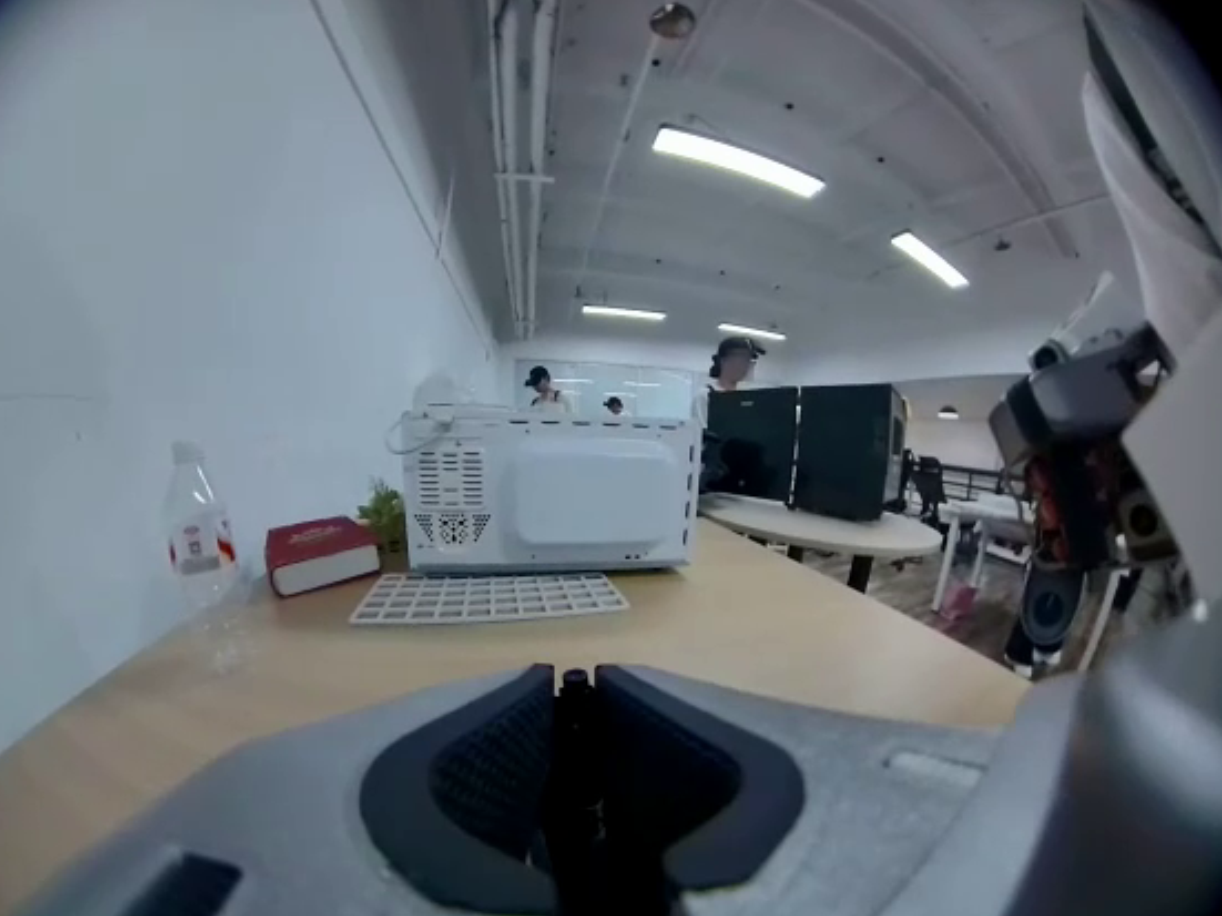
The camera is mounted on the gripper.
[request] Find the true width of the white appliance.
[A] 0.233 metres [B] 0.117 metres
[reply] A
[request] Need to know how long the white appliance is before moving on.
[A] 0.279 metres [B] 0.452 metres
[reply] B
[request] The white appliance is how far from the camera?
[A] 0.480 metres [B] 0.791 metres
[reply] A
